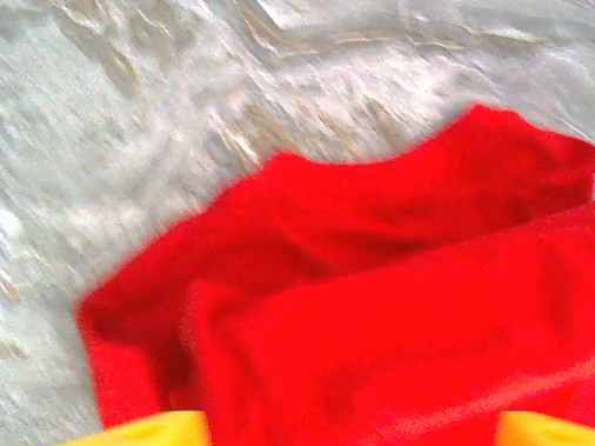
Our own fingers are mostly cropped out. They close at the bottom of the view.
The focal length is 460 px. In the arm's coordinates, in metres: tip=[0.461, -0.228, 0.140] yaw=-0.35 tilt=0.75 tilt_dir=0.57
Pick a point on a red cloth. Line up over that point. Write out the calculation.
Red cloth: at (351, 337)
Spot straight below the gripper: (229, 383)
Offset right in the picture ≈ 0.043 m
Offset up in the picture ≈ 0.018 m
Picture right, in the arm's axes = (cos(yaw), sin(yaw)) = (cos(-0.35), sin(-0.35)) = (0.939, -0.343)
Picture up, in the arm's axes = (-sin(yaw), cos(yaw)) = (0.343, 0.939)
Move = offset right * picture right + offset up * picture up = 0.043 * (0.939, -0.343) + 0.018 * (0.343, 0.939) = (0.047, 0.002) m
Goal = tip + move = (0.461, -0.228) + (0.047, 0.002) = (0.508, -0.226) m
Length of the move = sqrt(0.047^2 + 0.002^2) = 0.047 m
Lined up before the move (within 0.02 m)? 0.047 >= 0.02, so no
